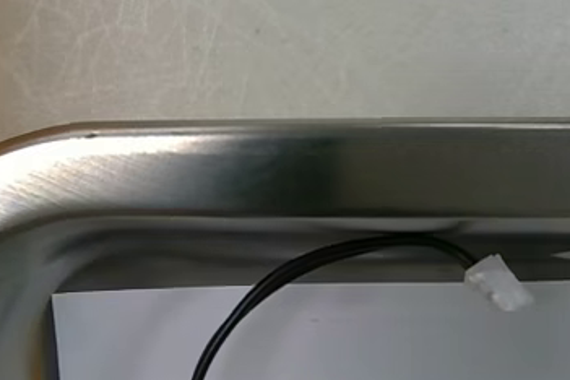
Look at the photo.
Between the metal tray and the white connector, the one that lies farther from the camera is the white connector.
The maximum extent of the white connector is roughly 1.1 cm.
